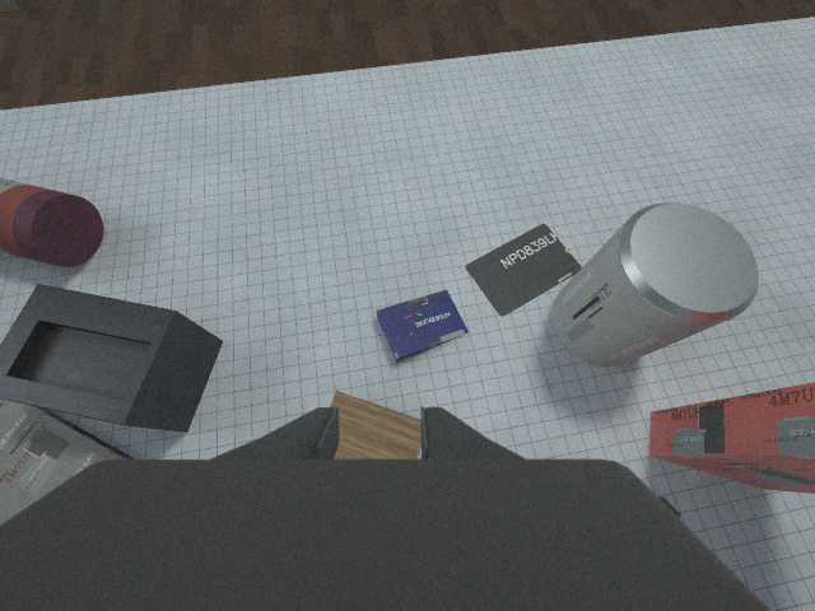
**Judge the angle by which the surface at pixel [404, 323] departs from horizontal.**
13°.

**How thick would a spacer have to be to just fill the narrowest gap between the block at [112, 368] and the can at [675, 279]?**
26 cm.

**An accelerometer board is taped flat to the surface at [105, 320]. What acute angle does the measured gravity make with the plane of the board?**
90°.

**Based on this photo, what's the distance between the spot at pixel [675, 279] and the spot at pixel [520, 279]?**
13 cm.

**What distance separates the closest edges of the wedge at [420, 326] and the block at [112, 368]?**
12 cm.

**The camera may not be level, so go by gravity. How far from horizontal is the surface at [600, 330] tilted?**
90°.

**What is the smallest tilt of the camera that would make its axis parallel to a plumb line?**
22°.

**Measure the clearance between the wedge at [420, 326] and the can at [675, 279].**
7 cm.

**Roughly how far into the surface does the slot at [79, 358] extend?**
1 cm.

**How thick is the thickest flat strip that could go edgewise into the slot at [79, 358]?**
3 cm.

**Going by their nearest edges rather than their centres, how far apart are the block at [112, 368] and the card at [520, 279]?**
20 cm.

